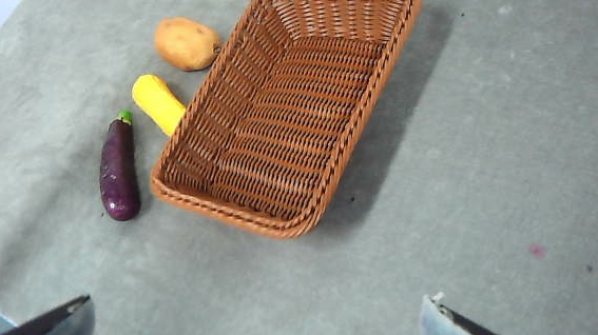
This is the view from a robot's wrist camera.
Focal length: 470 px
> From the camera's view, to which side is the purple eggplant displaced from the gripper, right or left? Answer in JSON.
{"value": "left"}
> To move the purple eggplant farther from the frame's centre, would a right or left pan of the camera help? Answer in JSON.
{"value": "right"}
